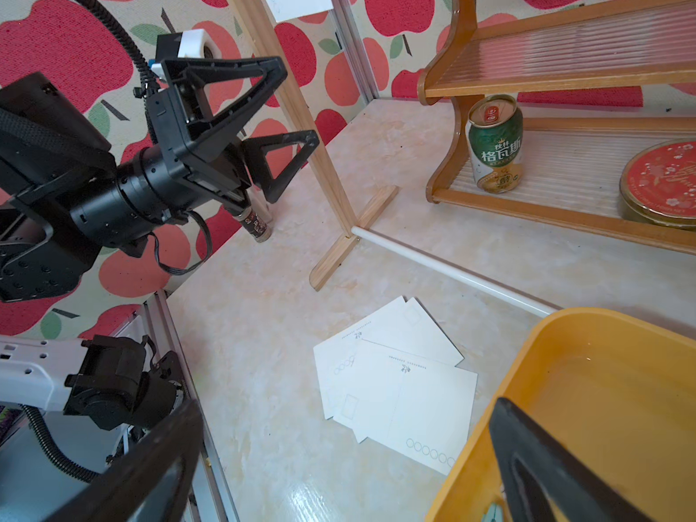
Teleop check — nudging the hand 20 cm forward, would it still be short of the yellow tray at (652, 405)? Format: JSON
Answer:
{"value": false}
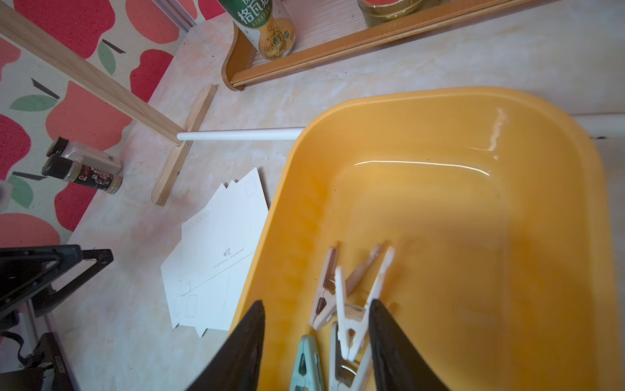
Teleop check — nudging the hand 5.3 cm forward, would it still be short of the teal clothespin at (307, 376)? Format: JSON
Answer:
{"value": false}
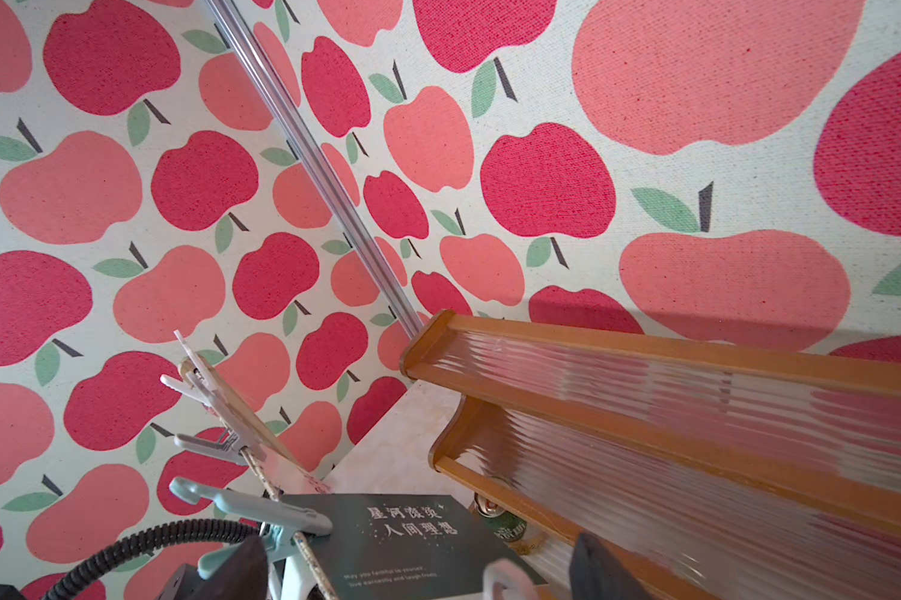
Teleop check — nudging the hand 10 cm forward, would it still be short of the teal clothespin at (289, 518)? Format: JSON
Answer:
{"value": false}
